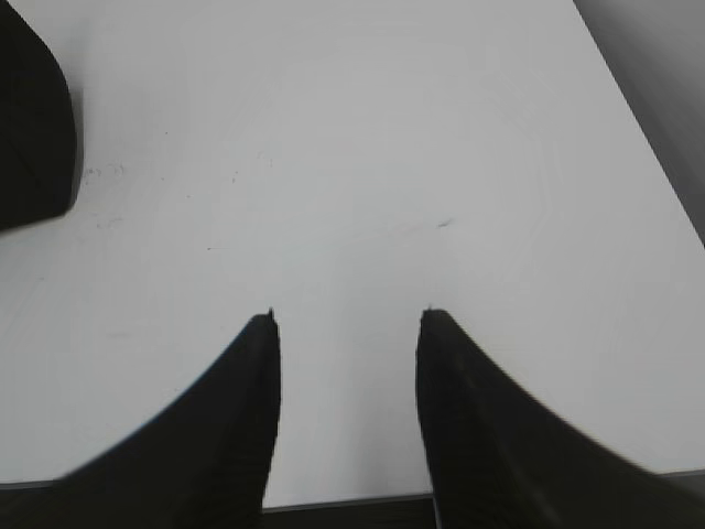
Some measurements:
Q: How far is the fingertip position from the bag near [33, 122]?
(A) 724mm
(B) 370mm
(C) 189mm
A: B
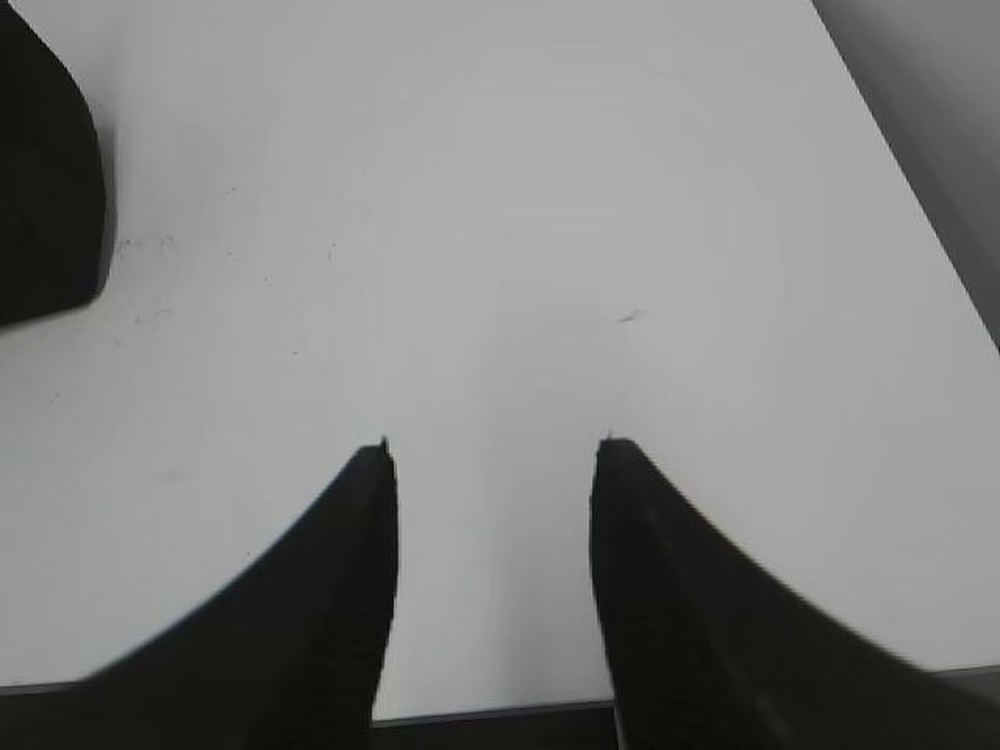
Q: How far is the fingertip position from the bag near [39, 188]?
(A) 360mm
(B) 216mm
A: A
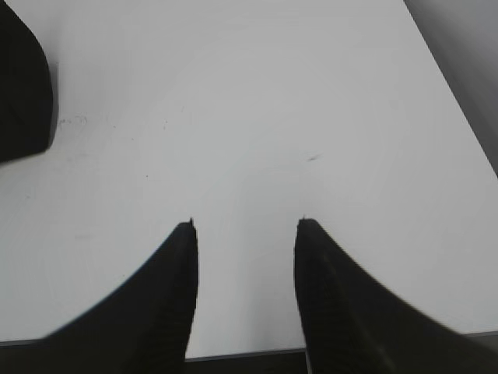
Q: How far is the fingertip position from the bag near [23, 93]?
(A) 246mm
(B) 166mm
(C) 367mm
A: C
